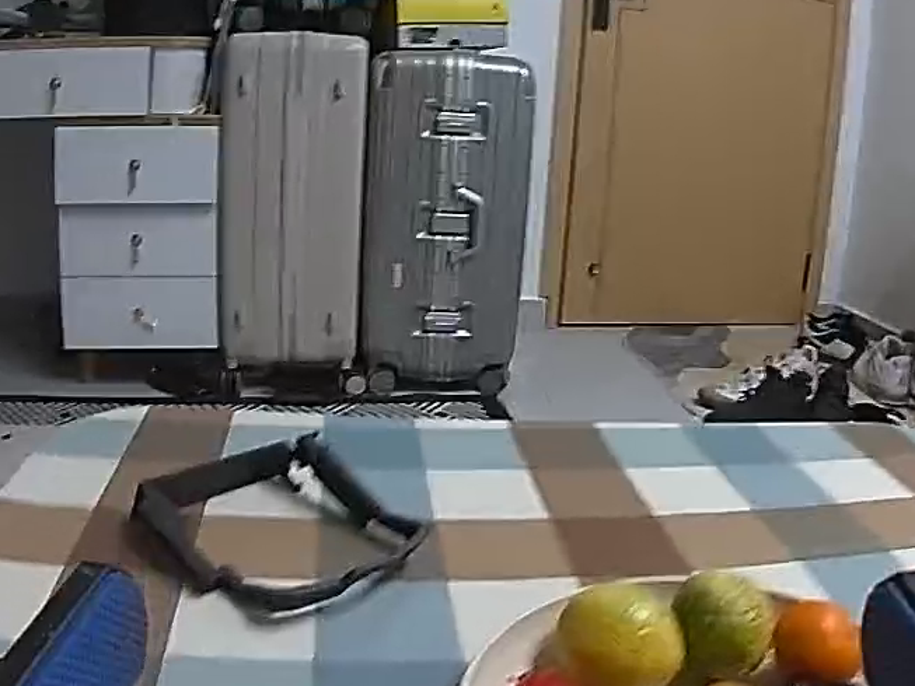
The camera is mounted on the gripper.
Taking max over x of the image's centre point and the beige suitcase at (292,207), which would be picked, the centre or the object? the centre
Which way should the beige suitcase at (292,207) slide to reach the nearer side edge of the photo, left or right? left
